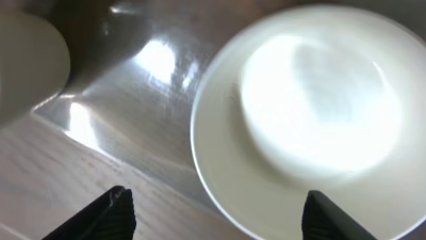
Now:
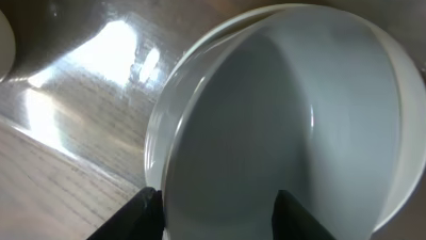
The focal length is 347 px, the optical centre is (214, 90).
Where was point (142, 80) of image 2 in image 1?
[184, 90]
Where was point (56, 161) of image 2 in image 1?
[105, 167]
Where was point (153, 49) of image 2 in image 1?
[194, 60]
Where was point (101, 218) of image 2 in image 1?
[145, 222]
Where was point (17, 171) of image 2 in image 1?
[70, 177]
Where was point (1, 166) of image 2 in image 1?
[56, 173]
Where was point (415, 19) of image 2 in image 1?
out of view
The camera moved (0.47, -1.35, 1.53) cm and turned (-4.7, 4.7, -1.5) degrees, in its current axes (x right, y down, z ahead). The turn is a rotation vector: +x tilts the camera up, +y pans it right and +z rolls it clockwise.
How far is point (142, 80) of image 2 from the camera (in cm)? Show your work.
Match in image 1: (184, 90)
Lens distortion: small
With the camera's turn undone = (184, 90) rotated by (4.7, -4.7, 1.5) degrees = (155, 60)
Shift in y = 60 - 80 = -20 px
Pixels from centre = 60 - 90 = -30 px
Depth = (focal length * move down - pixels from centre * move ahead) / shift = (347 * (-1.35) - (-30) * 1.53) / (-20) = (-468.45 - (-45.9)) / (-20) = -422.55 / (-20) = 21.1 cm
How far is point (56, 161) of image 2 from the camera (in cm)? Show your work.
Match in image 1: (105, 167)
Lens distortion: small
With the camera's turn undone = (105, 167) rotated by (4.7, -4.7, 1.5) degrees = (73, 136)
Shift in y = 136 - 161 = -25 px
Pixels from centre = 136 - 90 = 46 px
Depth = (focal length * move down - pixels from centre * move ahead) / shift = (347 * (-1.35) - 46 * 1.53) / (-25) = (-468.45 - 70.38) / (-25) = -538.83 / (-25) = 21.6 cm
